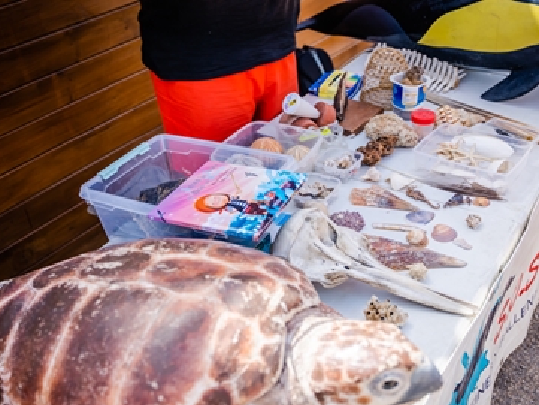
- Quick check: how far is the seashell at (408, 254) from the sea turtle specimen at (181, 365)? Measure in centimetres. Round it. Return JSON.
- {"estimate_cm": 58}
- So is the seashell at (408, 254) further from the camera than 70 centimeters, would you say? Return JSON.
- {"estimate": true}
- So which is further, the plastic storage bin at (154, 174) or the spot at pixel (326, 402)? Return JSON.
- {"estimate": "plastic storage bin at (154, 174)"}
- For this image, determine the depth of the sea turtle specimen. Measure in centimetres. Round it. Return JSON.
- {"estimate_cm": 94}
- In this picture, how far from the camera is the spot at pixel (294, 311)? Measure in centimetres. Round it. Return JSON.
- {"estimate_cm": 102}
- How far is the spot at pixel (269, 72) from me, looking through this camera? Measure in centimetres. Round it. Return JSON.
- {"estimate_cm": 179}
